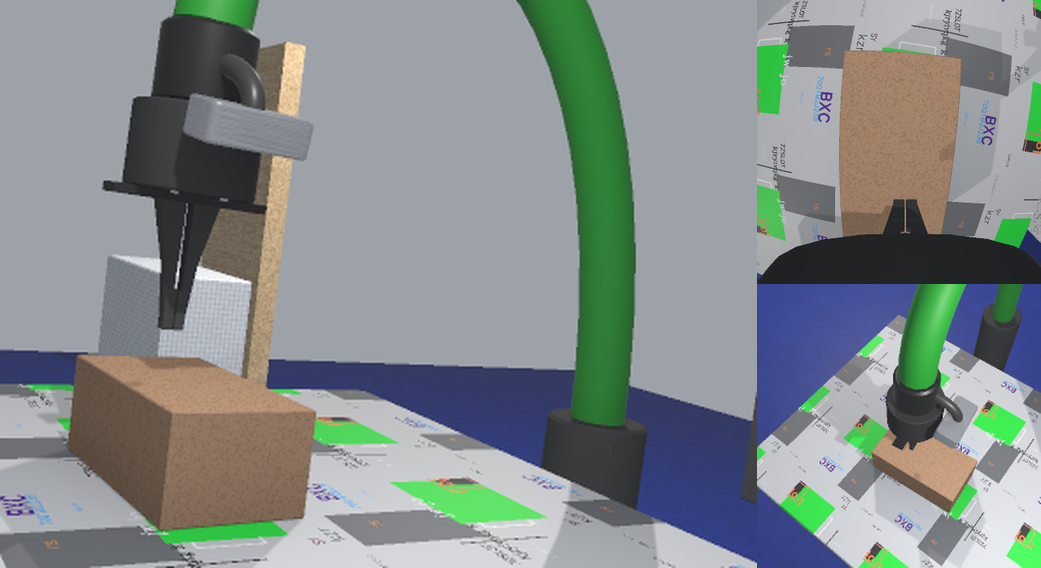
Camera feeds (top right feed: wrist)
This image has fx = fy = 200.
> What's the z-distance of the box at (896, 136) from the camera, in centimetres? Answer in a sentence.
The box at (896, 136) sits 14.3 cm from the camera.
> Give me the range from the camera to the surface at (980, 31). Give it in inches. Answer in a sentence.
The depth of the surface at (980, 31) is 7.3 in.
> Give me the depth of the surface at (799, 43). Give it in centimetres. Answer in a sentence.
From where the picture was taken, the surface at (799, 43) is about 18.8 cm away.
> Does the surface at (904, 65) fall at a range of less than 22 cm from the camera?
yes
